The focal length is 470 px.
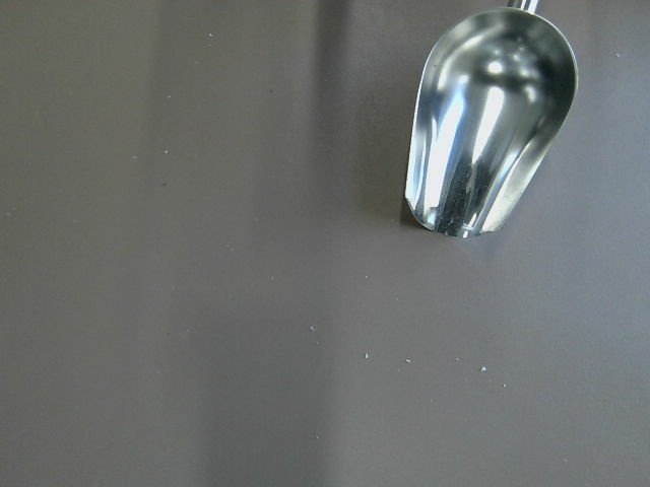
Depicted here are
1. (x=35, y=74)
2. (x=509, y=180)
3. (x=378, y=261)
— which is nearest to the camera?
(x=509, y=180)

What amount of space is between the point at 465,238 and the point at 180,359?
0.221 metres

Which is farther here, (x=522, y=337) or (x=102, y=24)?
(x=102, y=24)

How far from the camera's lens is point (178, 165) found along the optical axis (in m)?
0.348

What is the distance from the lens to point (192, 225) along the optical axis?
344 mm

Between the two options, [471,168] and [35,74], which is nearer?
[471,168]

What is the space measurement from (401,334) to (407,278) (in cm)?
3.9

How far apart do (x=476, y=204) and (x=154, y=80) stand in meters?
0.253

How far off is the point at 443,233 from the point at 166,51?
0.812ft

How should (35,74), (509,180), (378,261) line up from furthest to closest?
(35,74) → (378,261) → (509,180)

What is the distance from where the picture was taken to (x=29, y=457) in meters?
0.337

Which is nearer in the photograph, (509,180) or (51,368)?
(509,180)

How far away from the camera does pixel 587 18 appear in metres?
0.340

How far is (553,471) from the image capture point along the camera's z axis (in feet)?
1.041

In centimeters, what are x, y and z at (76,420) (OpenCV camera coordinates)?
(-18.0, 12.9, 33.7)

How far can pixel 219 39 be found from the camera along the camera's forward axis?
0.354 m

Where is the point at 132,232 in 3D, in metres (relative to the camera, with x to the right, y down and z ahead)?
(-0.143, -0.007, 0.346)

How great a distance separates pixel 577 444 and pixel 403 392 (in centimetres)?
12.2

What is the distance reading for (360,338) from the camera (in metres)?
0.331

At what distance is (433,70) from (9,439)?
0.396 metres

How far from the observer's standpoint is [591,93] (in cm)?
33.5

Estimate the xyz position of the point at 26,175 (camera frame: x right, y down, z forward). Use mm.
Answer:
(-226, -51, 354)

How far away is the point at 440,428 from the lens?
32.4 cm
